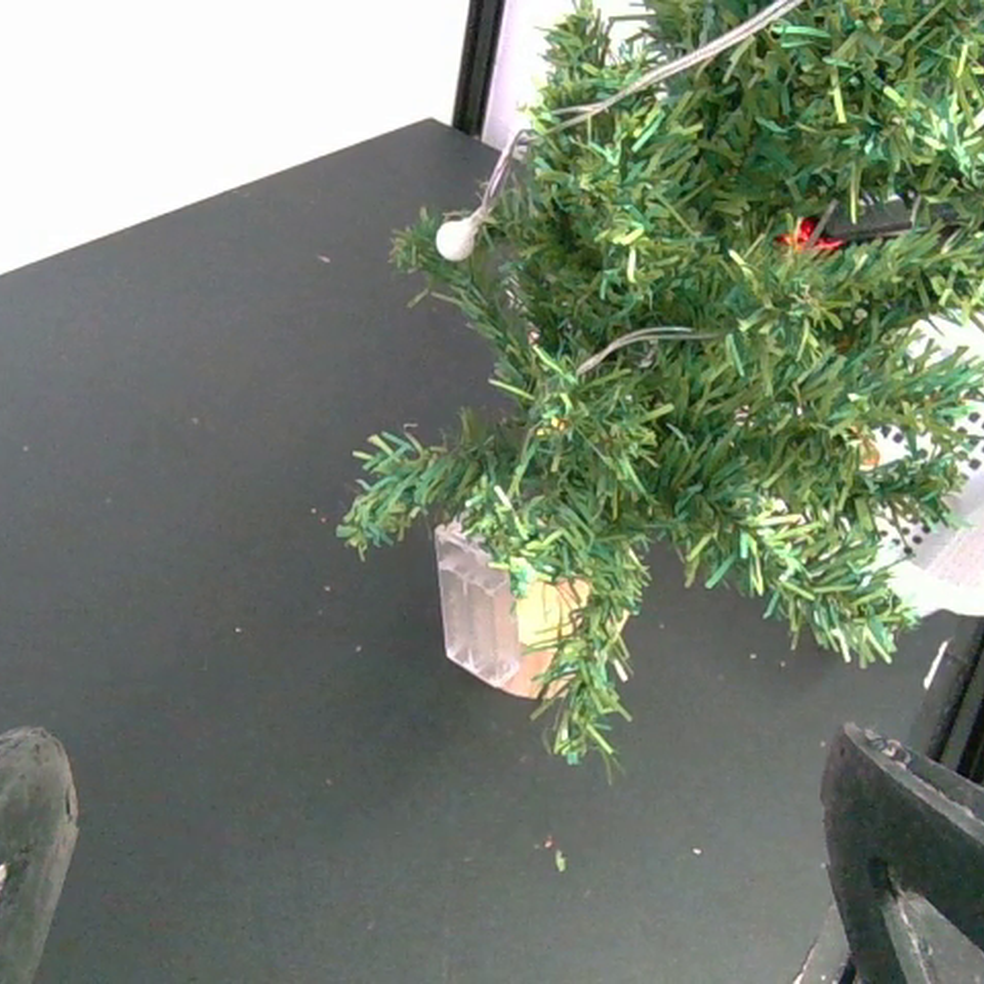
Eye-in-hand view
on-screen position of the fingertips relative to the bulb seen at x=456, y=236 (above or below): below
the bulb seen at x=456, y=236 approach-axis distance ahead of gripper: 25 cm
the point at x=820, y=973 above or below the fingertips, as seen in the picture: below
